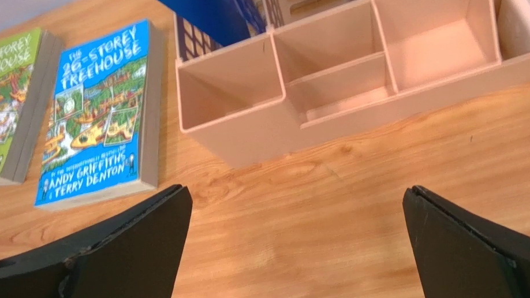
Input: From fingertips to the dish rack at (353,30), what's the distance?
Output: 19.0 centimeters
